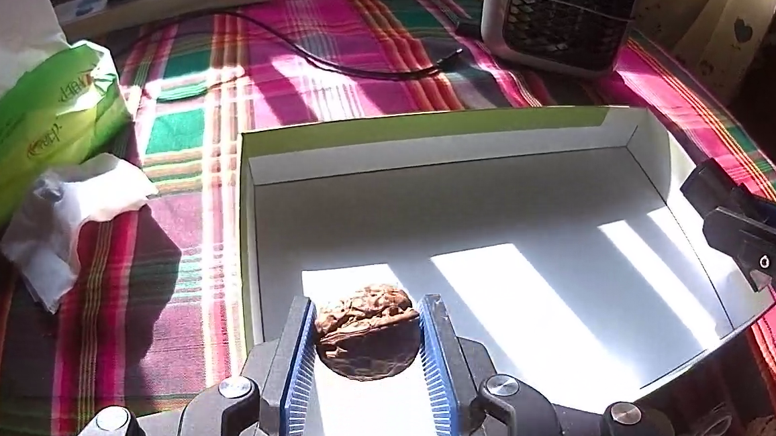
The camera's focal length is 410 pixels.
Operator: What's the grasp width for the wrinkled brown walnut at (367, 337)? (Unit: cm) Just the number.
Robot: 2.8
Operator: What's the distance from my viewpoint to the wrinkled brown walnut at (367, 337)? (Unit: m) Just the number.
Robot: 0.101
